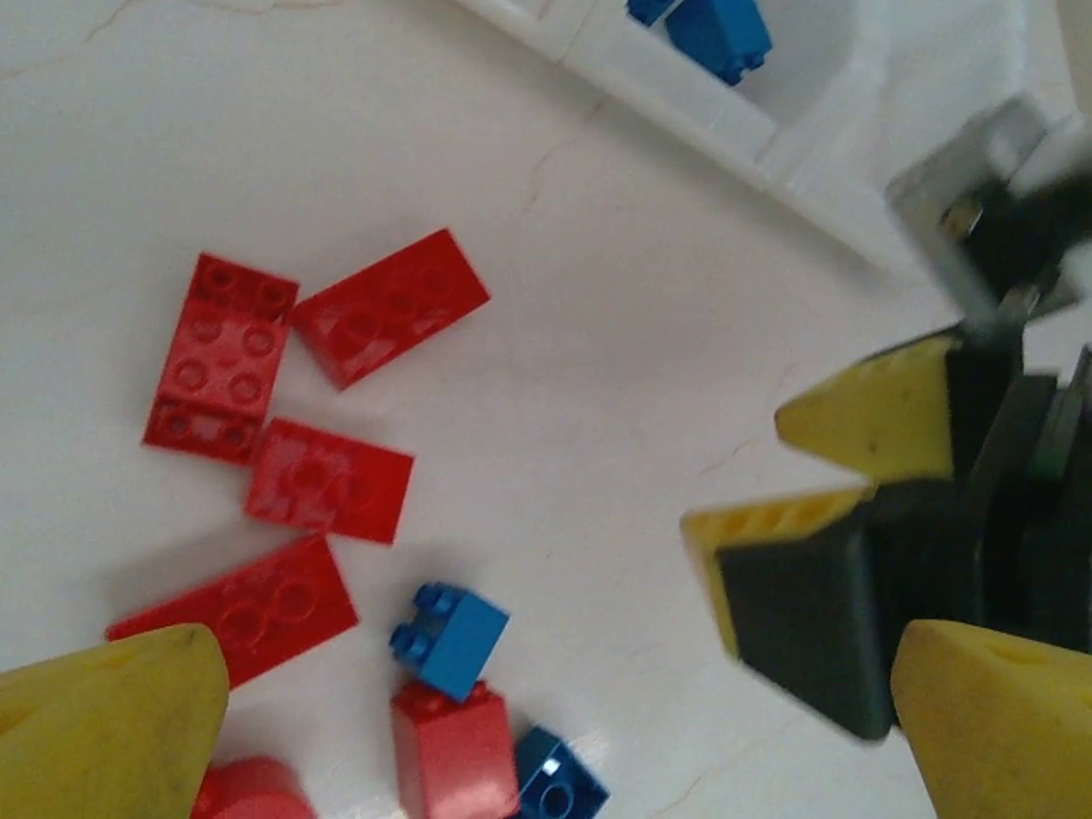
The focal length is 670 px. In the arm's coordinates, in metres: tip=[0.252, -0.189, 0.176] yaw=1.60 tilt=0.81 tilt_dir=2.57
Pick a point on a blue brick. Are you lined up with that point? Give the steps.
Blue brick: pixel (446, 647)
Going straight down, the gripper lands at: (338, 594)
Error right in the image ~ 0.033 m
Error up in the image ~ -0.017 m
Image right, in the arm's axes = (cos(yaw), sin(yaw)) = (cos(1.60), sin(1.60)) = (-0.029, 1.000)
Image up, in the arm's axes = (-sin(yaw), cos(yaw)) = (-1.000, -0.029)
Move = error right * image right + error up * image up = 0.033 * (-0.029, 1.000) + (-0.017) * (-1.000, -0.029) = (0.016, 0.033) m
New position = tip + move = (0.252, -0.189) + (0.016, 0.033) = (0.268, -0.156) m
Length of the move = sqrt(0.016**2 + 0.033**2) = 0.037 m
Lined up (within 0.02 m)? 0.037 >= 0.02, so no
